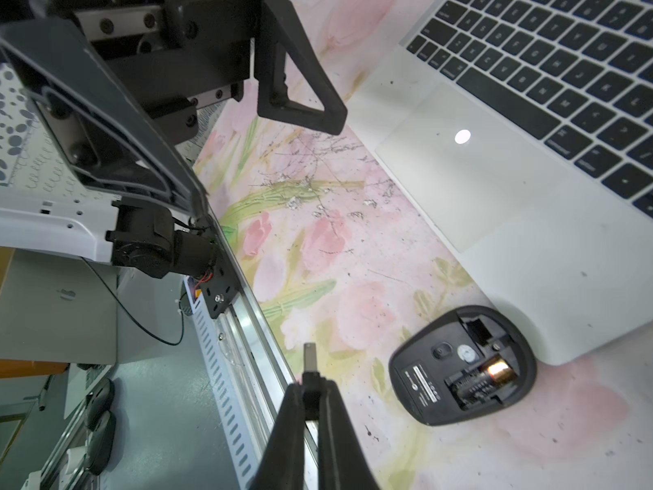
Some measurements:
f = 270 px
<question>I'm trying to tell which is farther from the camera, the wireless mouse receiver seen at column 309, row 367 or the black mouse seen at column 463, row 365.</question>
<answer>the black mouse</answer>
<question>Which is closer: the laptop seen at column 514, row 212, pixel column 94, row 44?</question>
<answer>pixel column 94, row 44</answer>
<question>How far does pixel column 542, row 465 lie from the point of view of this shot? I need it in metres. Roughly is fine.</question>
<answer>0.18 m</answer>
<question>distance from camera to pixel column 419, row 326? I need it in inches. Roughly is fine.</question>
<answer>9 in</answer>
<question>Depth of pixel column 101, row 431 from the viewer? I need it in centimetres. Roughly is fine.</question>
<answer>52 cm</answer>
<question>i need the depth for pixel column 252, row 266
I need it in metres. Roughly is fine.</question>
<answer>0.39 m</answer>
